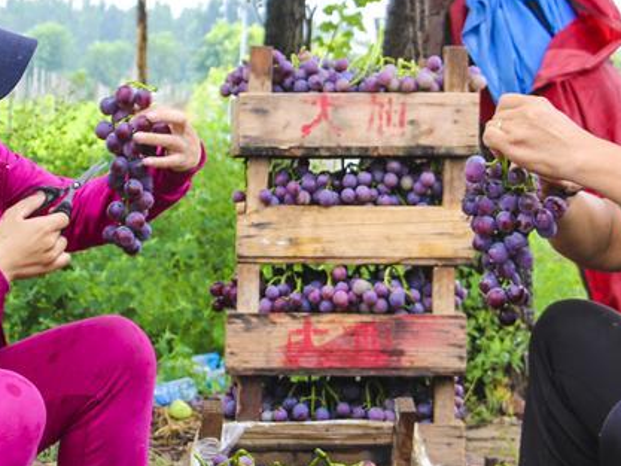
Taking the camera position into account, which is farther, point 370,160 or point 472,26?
point 472,26

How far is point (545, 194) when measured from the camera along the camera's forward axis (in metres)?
2.68

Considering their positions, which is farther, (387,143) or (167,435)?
(167,435)

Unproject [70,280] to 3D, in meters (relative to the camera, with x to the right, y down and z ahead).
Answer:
(-0.95, 0.19, 5.38)

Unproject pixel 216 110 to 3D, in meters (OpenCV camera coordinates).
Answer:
(-0.64, -0.83, 9.33)

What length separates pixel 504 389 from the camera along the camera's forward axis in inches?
216

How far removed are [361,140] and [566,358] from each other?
116 cm

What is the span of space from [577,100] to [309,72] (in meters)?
1.04

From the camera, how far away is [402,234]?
12.2 feet

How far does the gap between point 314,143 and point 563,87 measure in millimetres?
1080

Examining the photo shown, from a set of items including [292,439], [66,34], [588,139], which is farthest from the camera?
[66,34]

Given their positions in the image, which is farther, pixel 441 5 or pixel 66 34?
pixel 66 34

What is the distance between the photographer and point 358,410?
12.5ft

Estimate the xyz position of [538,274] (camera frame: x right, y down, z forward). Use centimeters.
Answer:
(114, 21, 675)

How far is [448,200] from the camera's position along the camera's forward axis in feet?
12.2

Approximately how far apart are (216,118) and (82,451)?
235 inches

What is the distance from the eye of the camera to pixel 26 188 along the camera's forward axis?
2928mm

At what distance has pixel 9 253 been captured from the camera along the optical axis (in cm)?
245

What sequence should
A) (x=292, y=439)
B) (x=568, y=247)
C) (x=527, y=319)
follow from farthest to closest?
1. (x=527, y=319)
2. (x=292, y=439)
3. (x=568, y=247)

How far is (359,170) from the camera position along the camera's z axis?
3811 mm

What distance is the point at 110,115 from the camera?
9.35 feet

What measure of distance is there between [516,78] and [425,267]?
862 mm

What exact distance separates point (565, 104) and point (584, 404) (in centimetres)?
189
